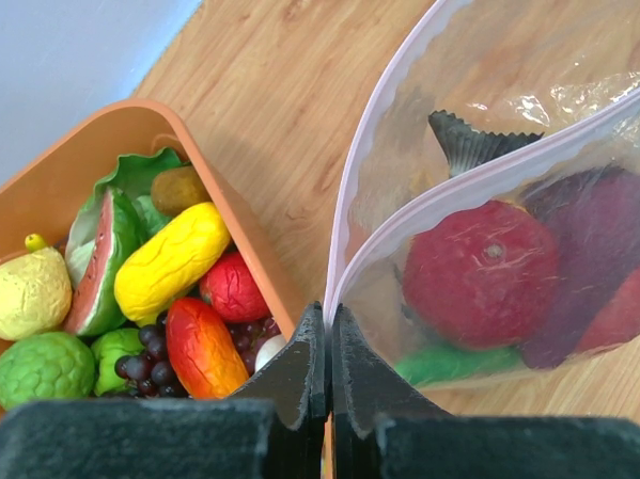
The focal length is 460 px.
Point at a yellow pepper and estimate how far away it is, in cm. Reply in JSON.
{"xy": [167, 266], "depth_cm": 36.4}
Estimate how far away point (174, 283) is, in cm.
37.0
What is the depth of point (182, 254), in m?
0.36
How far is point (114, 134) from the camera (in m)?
0.41
